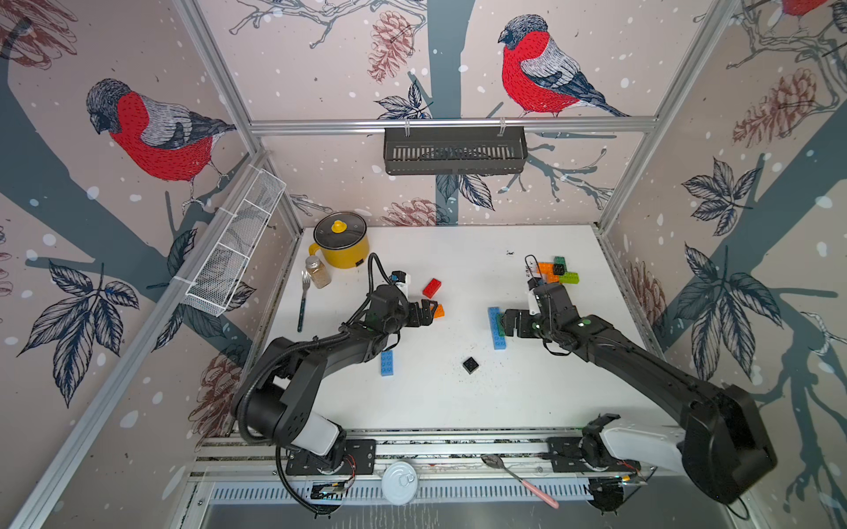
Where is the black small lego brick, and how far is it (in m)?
(470, 365), 0.870 m
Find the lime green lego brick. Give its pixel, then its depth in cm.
(568, 277), 103.3 cm
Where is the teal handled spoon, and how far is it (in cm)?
(305, 278), 107.4 cm
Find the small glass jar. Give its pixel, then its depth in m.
(320, 277), 1.020 m
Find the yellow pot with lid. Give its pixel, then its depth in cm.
(340, 239), 111.1 cm
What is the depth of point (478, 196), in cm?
117.9
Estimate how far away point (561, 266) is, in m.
1.040
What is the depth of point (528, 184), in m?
1.139
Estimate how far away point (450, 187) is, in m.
1.153
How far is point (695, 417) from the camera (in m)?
0.409
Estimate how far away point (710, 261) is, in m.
0.751
